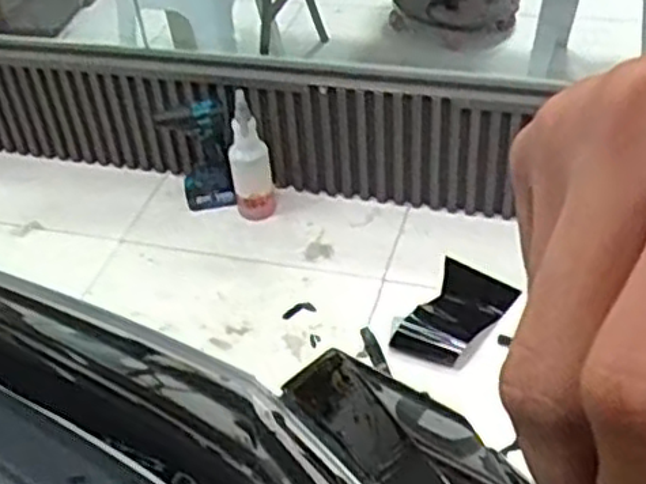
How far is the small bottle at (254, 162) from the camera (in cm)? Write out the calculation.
Endpoints: (237, 89), (259, 220)
Real span ~ 28.0 cm
Apparent span = sqrt((259 - 237)**2 + (220 - 89)**2) = 133 px
Focal length ~ 840 px
Distance from the camera = focal length * real span / apparent span = 840 * 28.0 / 133 = 176.8 cm
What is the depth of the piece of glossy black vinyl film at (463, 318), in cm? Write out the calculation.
Endpoints: (484, 272), (421, 359)
Real span ~ 20.9 cm
Apparent span = sqrt((484 - 421)**2 + (359 - 272)**2) = 107 px
Distance from the camera = focal length * real span / apparent span = 840 * 20.9 / 107 = 164.1 cm
